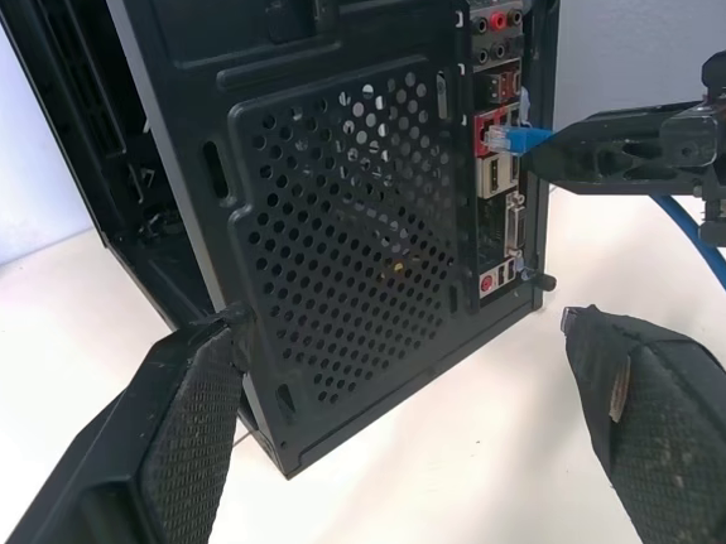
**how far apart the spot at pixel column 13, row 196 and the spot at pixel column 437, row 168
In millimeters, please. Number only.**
444

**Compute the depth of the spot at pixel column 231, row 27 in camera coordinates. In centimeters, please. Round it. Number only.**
15

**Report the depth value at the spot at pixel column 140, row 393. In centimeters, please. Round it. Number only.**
7

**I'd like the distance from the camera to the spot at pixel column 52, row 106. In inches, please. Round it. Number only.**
16

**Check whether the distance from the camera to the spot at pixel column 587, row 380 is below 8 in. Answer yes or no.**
Yes

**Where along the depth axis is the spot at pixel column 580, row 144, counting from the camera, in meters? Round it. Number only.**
0.18

